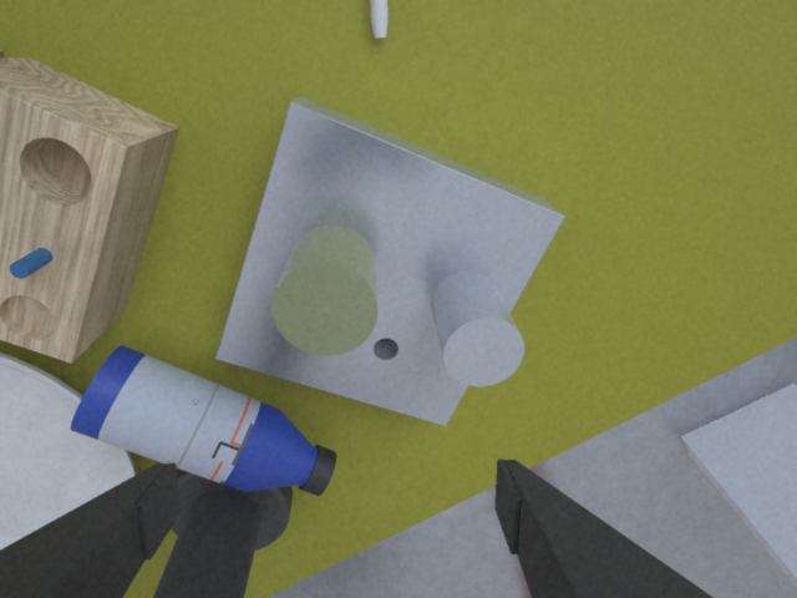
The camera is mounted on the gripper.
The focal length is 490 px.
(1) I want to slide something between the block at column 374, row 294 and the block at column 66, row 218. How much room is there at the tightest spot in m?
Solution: 0.053
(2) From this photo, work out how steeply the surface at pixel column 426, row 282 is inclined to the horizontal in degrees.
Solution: 0
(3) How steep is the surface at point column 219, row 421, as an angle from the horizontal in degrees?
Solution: 56
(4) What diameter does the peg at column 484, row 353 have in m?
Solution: 0.037
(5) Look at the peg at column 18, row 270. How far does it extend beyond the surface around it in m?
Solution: 0.017
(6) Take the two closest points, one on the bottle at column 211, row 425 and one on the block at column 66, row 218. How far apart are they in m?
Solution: 0.015
